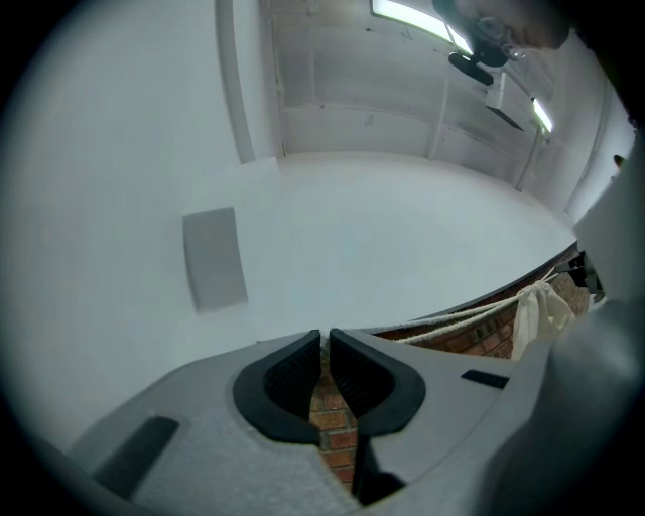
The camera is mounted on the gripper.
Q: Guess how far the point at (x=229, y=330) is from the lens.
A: Around 279 millimeters.
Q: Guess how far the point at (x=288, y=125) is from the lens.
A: Around 1173 millimeters.
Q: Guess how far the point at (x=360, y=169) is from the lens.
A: Around 996 millimeters.
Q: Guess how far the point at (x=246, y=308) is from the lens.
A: Around 309 millimeters.
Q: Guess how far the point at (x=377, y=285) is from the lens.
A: Around 394 millimeters.
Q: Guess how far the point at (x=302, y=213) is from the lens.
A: Around 630 millimeters.
